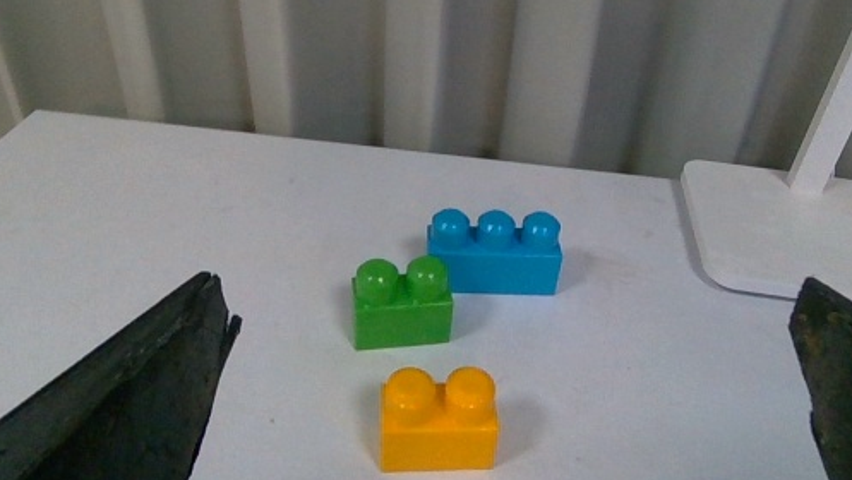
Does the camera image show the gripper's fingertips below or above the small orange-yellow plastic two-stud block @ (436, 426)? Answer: above
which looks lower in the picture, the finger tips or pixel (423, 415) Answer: pixel (423, 415)
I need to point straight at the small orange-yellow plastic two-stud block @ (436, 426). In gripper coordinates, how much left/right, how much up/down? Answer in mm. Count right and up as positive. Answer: [-10, -232]
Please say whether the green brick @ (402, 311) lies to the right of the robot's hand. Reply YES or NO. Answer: NO
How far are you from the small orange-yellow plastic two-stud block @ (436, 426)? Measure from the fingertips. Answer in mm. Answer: 287
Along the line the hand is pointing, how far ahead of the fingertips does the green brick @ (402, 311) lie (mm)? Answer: 256
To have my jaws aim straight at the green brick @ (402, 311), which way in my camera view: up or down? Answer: down
